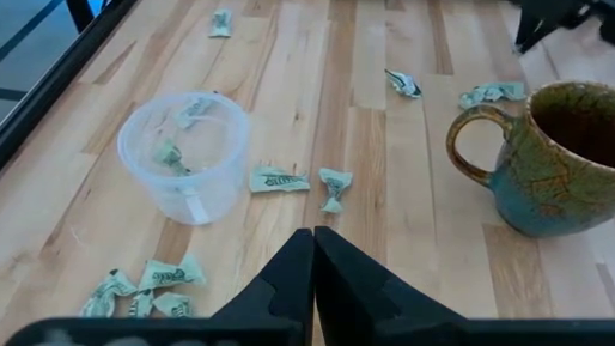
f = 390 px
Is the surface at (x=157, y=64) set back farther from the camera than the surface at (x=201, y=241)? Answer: yes
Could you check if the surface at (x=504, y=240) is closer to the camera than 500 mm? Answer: yes
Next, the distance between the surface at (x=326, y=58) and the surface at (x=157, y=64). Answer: Approximately 227 mm.
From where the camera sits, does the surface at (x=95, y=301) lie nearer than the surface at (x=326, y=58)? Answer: yes
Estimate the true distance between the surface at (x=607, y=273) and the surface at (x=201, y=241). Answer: roughly 348 mm
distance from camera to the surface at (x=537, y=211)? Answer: Somewhere near 320 mm.
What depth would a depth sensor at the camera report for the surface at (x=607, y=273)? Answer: It's about 341 mm away.
